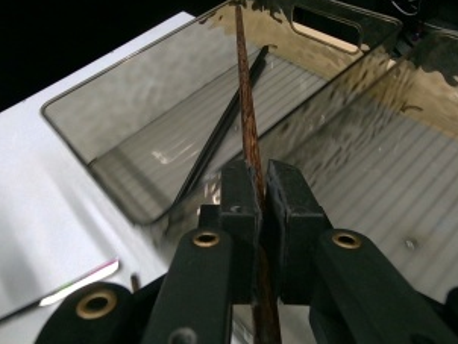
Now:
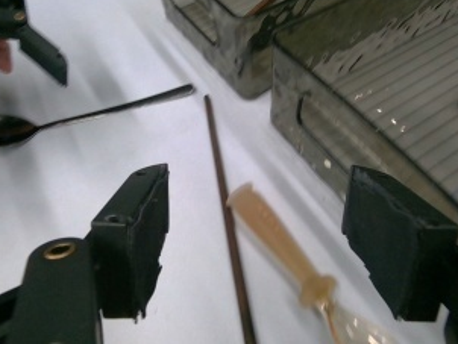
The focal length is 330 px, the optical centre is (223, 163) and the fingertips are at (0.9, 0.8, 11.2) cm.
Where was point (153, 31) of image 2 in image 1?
[73, 188]
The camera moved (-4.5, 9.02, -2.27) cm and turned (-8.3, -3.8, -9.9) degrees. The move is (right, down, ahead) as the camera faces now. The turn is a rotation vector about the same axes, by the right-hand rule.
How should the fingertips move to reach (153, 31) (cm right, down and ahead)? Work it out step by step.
In image 1: (73, 188)
Lens distortion: small
With the camera's turn undone = (73, 188) rotated by (8.3, 3.8, 9.9) degrees = (100, 117)
Disparity in y = 117 - 31 = 86 px
Pixels from centre = 117 - 163 = -46 px
Depth = (focal length * move down - pixels from centre * move ahead) / disparity = (330 * 9.02 - (-46) * (-2.27)) / 86 = (2976.6 - 104.42) / 86 = 2872.18 / 86 = 33.4 cm
Right of the camera = (x - centre x) * depth / focal length = (153 - 223) * 33.4 / 330 = -7.1 cm
Down from the camera = (y - centre y) * depth / focal length = (31 - 163) * 33.4 / 330 = -13.4 cm
Offset = (right, down, depth) - fingertips = (-7.1, -13.4, 33.4) - (0.9, 0.8, 11.2) = (-8.0, -14.2, 22.2) cm
Would the fingertips close on that exact spot? no
